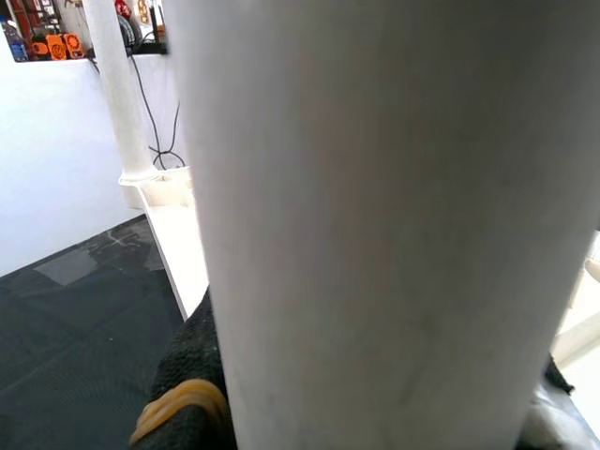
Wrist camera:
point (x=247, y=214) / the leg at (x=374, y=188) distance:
1.8 centimetres
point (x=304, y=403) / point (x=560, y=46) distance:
5.9 centimetres
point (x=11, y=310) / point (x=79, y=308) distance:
5.7 centimetres
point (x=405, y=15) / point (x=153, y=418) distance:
6.9 centimetres
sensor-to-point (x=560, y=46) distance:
4.1 centimetres
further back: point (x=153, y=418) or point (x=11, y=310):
point (x=11, y=310)
